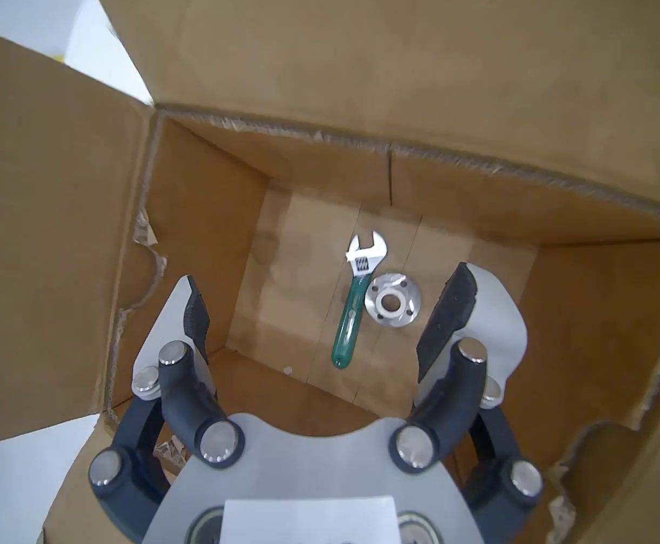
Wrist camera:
Query: Which of the spot at (175, 120) or the green-handled wrench near (355, 309) is the shorter distance from the camera? Tell me briefly.
Result: the spot at (175, 120)
Query: the camera and the round metal flange near (389, 300) less than 41cm apart? (yes/no)
Result: Yes.
Query: Work out how far the spot at (233, 236) is from the camera's viewpoint. Round it. Tell me briefly.
Result: It's about 27cm away.
Query: whats closer to the camera the spot at (534, 239) or the spot at (315, 187)
Tell me briefly.
Result: The spot at (534, 239), by the look of it.
Query: 36cm: is the spot at (179, 253) farther than that from the camera? (yes/no)
Result: No.
